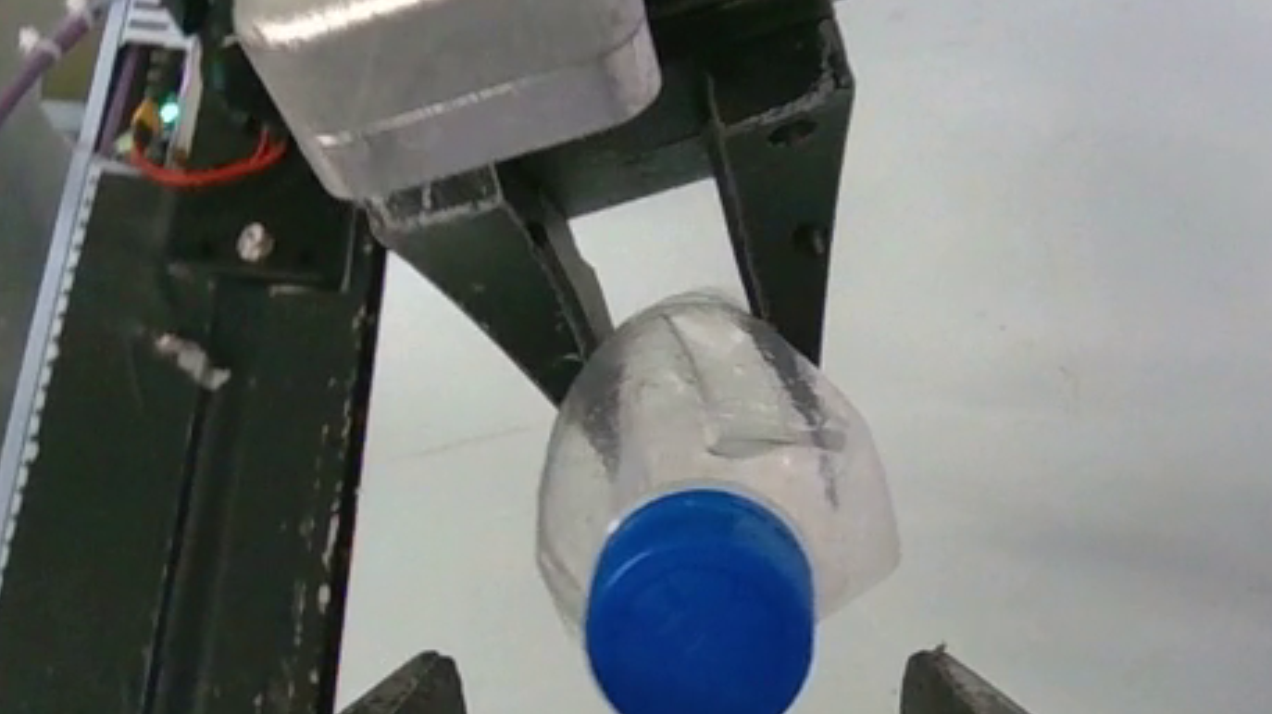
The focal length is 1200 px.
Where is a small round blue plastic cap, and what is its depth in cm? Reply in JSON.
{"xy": [704, 573], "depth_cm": 14.4}
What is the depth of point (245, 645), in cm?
44.6
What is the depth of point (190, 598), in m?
0.449
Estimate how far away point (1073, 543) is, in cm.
51.6
